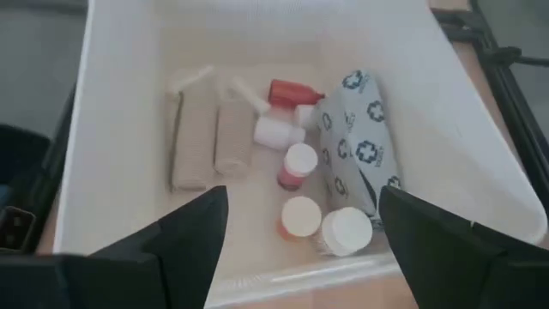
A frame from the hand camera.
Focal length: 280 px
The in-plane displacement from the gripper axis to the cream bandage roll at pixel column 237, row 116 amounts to 65 mm left and 32 mm down.
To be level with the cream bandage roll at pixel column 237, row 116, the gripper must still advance 294 mm.
